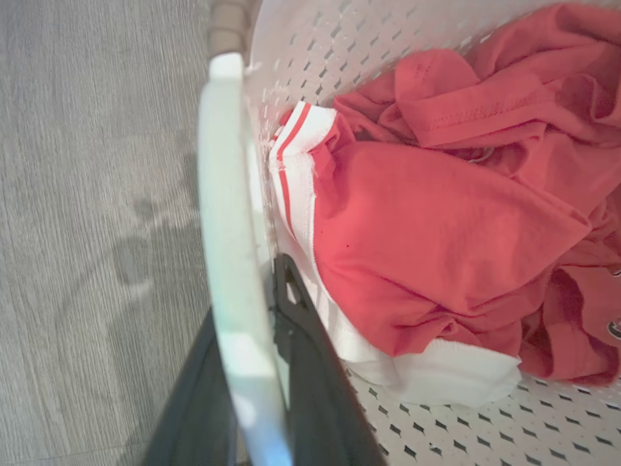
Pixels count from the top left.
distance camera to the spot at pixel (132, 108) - 28.2 centimetres
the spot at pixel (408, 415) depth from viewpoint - 18.3 centimetres
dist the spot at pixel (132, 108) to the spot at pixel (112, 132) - 3.1 centimetres
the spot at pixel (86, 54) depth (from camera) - 26.8 centimetres
